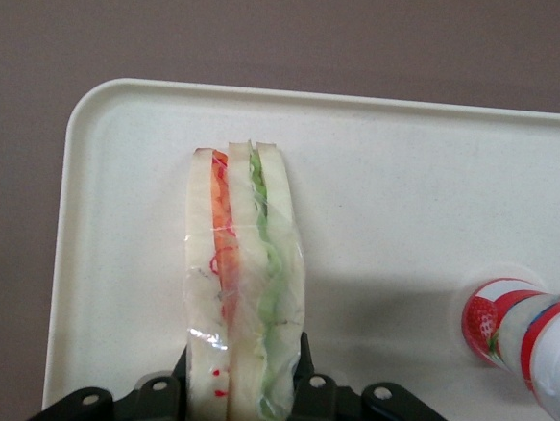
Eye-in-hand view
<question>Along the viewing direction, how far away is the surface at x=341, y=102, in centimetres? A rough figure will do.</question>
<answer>21 centimetres</answer>
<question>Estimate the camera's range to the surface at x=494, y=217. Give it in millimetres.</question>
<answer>217 millimetres</answer>
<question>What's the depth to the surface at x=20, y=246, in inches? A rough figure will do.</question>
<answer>9 inches</answer>
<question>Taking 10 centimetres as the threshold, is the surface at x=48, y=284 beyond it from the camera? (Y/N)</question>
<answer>Y</answer>
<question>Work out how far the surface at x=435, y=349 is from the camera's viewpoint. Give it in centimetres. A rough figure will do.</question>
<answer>22 centimetres</answer>
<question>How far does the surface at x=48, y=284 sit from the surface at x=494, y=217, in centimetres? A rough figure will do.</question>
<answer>27 centimetres</answer>
